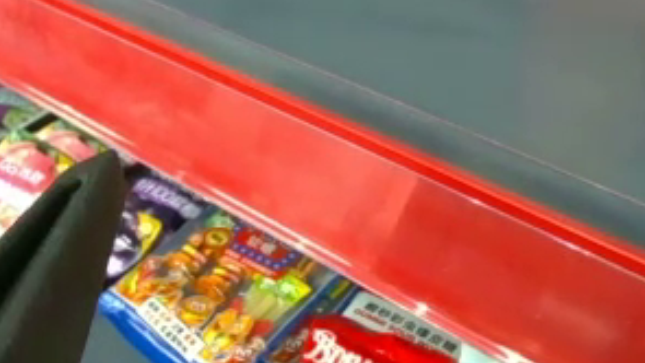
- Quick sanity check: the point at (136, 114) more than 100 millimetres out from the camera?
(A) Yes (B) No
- (A)
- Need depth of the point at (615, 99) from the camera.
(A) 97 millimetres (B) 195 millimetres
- (B)
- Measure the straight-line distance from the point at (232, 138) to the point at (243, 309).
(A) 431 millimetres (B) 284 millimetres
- (A)
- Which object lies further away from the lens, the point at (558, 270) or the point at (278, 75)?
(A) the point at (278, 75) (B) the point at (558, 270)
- (A)
